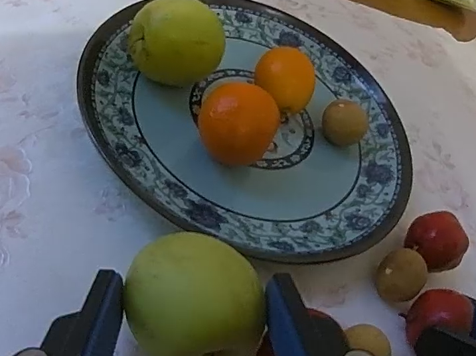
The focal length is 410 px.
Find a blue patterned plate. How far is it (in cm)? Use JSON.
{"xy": [313, 201], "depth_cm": 18.1}
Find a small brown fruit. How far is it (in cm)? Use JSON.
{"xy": [401, 274], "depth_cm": 15.6}
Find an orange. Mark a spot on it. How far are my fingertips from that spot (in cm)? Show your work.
Where the fingertips would meet: at (193, 285), depth: about 13.1 cm
Orange: at (239, 121), depth: about 16.0 cm
Forward = object depth - fingertip depth = 16.0 - 13.1 = 2.9 cm
Right of the fingertips: about 1.8 cm
Down from the fingertips: about -5.7 cm
Straight-line distance = sqrt(forward^2 + right^2 + down^2) = sqrt(2.9^2 + 1.8^2 + (-5.7)^2) = 6.6 cm
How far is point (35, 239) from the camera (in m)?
0.14
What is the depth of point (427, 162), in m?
0.23
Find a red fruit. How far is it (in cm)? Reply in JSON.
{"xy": [438, 238], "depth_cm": 16.3}
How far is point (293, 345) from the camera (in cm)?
8.8
